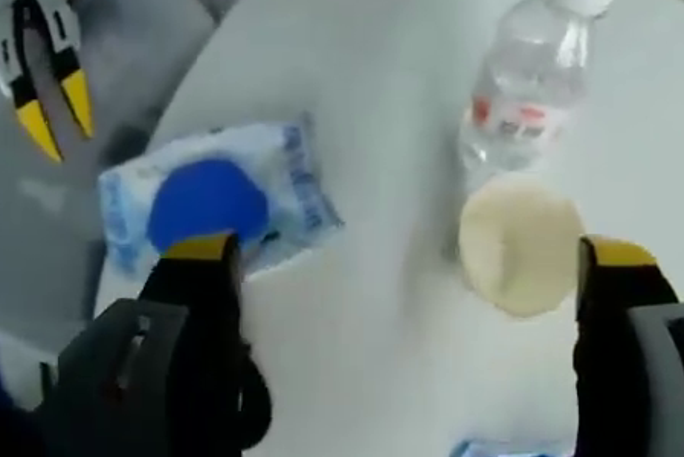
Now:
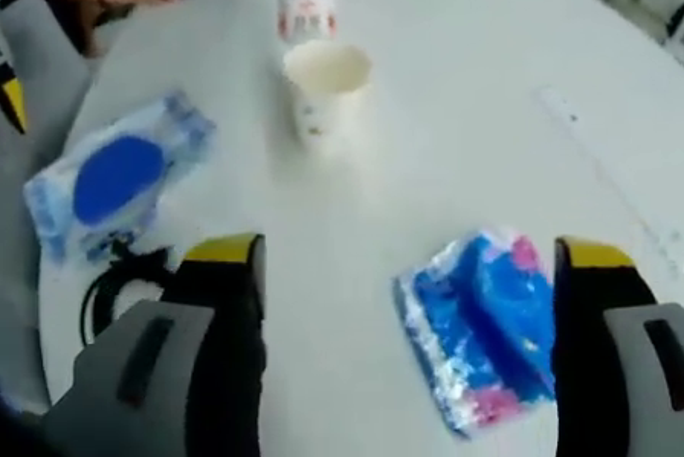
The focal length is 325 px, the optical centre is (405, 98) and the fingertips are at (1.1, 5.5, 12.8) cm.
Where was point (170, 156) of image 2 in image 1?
[275, 221]
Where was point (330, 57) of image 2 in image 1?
[532, 211]
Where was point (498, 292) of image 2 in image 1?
out of view
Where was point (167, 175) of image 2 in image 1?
[265, 247]
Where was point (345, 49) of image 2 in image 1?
[557, 207]
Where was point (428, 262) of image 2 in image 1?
[496, 451]
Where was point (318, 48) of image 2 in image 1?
[522, 192]
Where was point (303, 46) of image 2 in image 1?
[503, 179]
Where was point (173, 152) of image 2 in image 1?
[280, 216]
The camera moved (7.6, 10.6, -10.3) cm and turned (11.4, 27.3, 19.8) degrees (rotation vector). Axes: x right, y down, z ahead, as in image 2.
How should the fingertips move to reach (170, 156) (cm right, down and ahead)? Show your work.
Match in image 1: (275, 221)
Lens distortion: significant, but it mostly cancels in the depth
Corrected for the turn = (275, 221) rotated by (-11.4, -27.3, -19.8) degrees = (97, 468)
Parallax in y = 468 − 156 = 312 px
Pixels from centre = 468 − 98 = 370 px
Depth = (focal length × move down − pixels from centre × move ahead) / parallax = (325 × 10.6 − 370 × (-10.3)) / 312 = (3445 − (-3811)) / 312 = 7256 / 312 = 23.3 cm
Right of the camera ≈ -21.2 cm
Down from the camera ≈ 5.2 cm
From the fingertips = (right, down, depth) − fingertips = (-21.2, 5.2, 23.3) − (1.1, 5.5, 12.8) = (-22.3, -0.3, 10.5) cm
Between the fingers? no
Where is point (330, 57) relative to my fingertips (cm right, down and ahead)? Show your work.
Match in image 1: (532, 211)
Lens distortion: significant, but it mostly cancels in the depth
Corrected for the turn = (532, 211) rotated by (-11.4, -27.3, -19.8) degrees = (418, 250)
Parallax in y = 250 − 57 = 193 px
Pixels from centre = 250 − 98 = 152 px
Depth = (focal length × move down − pixels from centre × move ahead) / parallax = (325 × 10.6 − 152 × (-10.3)) / 193 = (3445 − (-1565.6)) / 193 = 5010.6 / 193 = 26.0 cm
Right of the camera ≈ -6.1 cm
Down from the camera ≈ -3.4 cm
From the fingertips = (right, down, depth) − fingertips = (-6.1, -3.4, 26.0) − (1.1, 5.5, 12.8) = (-7.2, -8.9, 13.2) cm
Between the fingers? no
